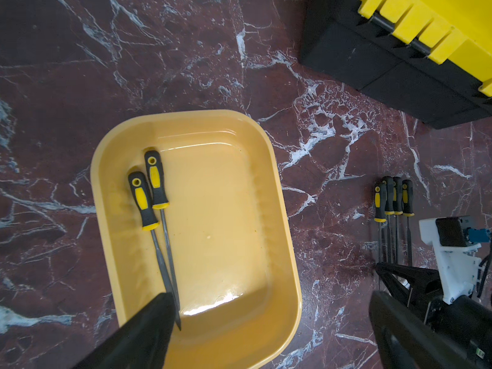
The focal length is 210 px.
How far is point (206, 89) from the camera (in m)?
0.270
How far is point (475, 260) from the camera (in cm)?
24.9
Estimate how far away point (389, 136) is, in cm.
38.3
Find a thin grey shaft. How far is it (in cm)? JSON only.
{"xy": [166, 236], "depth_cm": 23.7}
